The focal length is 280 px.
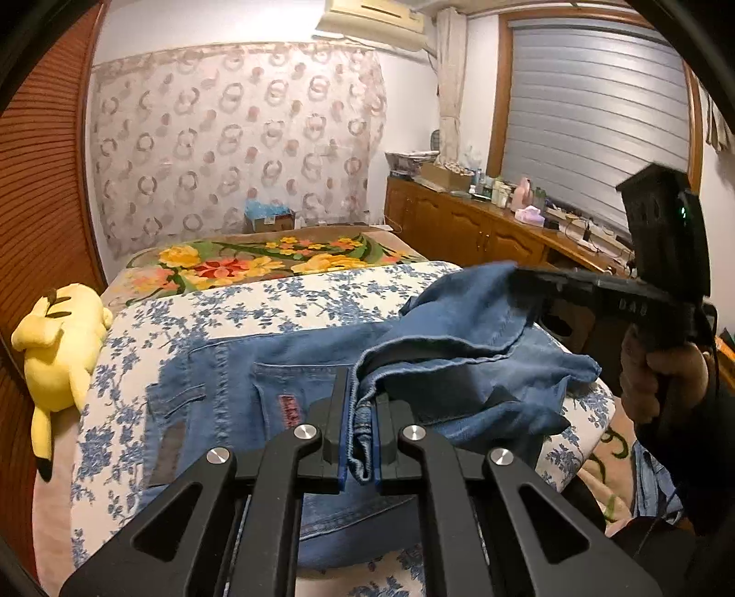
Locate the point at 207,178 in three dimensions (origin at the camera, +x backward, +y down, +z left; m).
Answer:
(-1.629, -0.913, 1.072)

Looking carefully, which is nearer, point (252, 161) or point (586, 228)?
point (586, 228)

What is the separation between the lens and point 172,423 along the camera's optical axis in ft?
0.660

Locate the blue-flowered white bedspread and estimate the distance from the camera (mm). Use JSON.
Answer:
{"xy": [285, 294], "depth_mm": 428}

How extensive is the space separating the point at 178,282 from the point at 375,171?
1.821m

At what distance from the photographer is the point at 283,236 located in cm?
137.5

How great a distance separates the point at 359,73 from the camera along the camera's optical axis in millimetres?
1620

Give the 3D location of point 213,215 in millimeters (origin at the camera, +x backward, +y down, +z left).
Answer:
(-1790, -681, 1066)

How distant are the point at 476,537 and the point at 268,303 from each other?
398 millimetres

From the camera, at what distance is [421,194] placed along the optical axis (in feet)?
6.290

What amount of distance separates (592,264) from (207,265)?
5.571 ft

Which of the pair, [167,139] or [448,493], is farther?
[167,139]

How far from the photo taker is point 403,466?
70 millimetres

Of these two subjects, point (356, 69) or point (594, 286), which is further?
point (356, 69)

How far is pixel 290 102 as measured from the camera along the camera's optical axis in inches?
62.49

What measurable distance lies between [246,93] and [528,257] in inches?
80.53

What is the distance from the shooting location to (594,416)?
0.257 meters

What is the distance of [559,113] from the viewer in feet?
3.673
